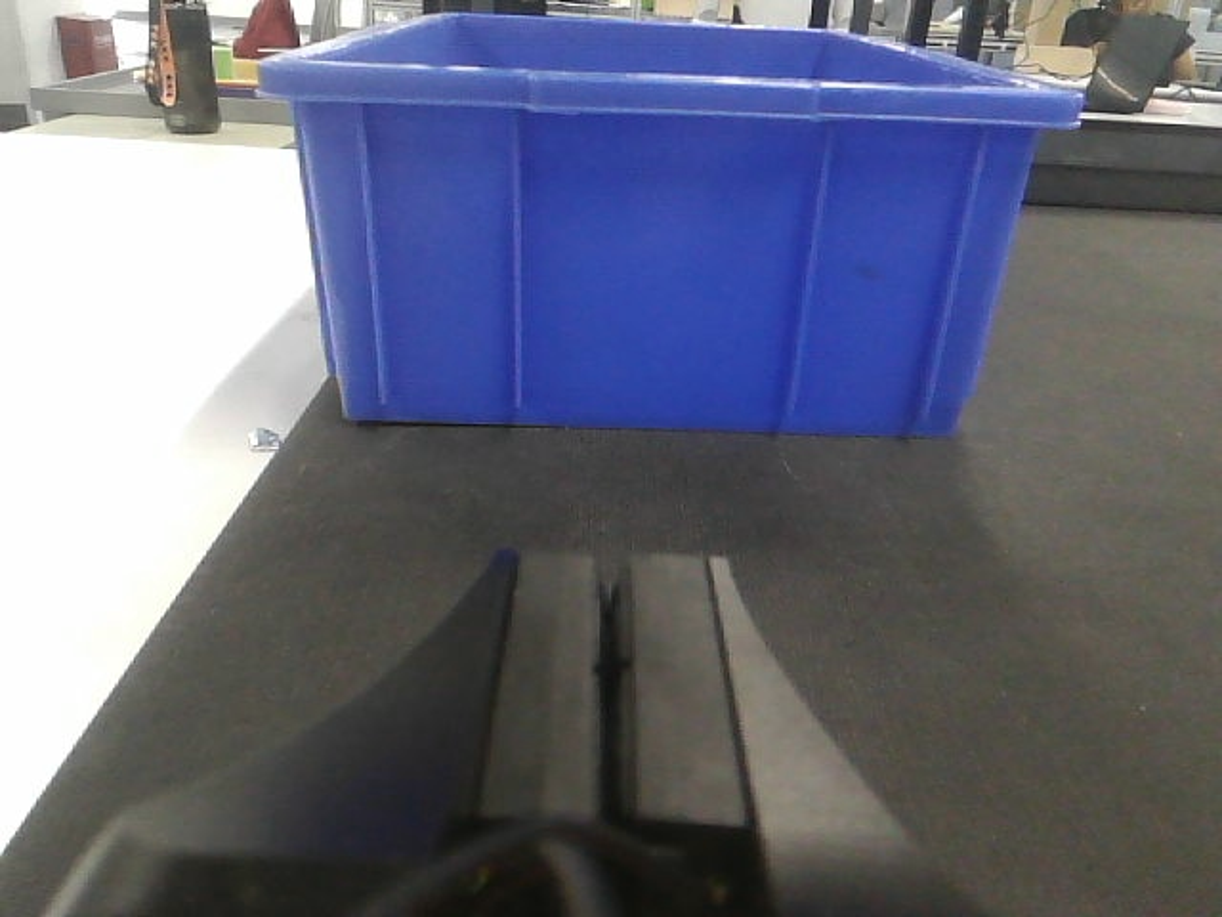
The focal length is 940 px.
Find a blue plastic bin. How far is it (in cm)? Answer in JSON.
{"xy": [583, 220], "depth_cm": 42.1}
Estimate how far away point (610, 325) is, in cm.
44.7
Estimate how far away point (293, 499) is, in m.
0.41
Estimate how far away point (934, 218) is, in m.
0.42
